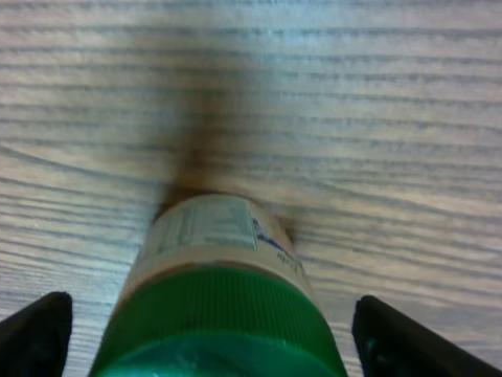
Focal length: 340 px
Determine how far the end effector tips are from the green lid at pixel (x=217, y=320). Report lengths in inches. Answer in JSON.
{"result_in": 1.0}
